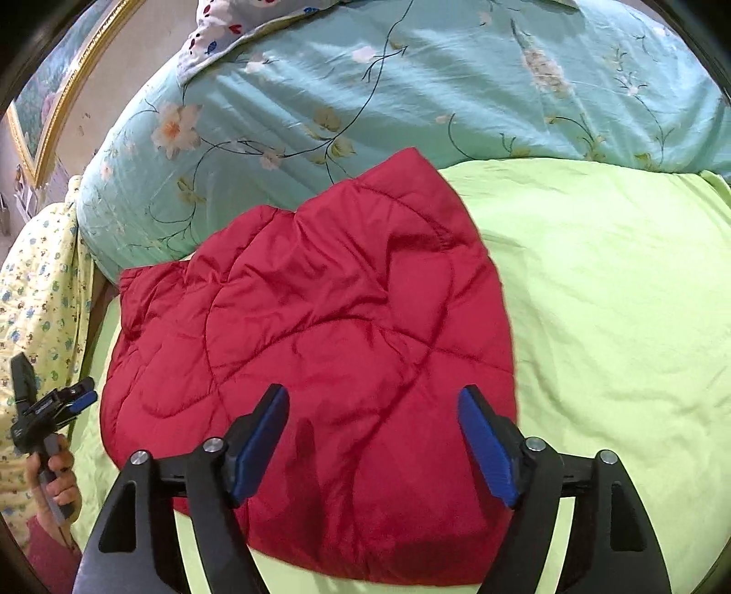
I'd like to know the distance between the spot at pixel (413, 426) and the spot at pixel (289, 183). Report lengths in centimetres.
I'd say 36.2cm.

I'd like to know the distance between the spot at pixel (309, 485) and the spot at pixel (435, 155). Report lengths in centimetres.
I'd say 36.1cm.

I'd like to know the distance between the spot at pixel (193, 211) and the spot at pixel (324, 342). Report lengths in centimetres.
I'd say 39.9cm.

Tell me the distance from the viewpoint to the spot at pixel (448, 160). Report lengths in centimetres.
31.3cm or so.

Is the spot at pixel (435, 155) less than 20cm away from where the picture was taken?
No

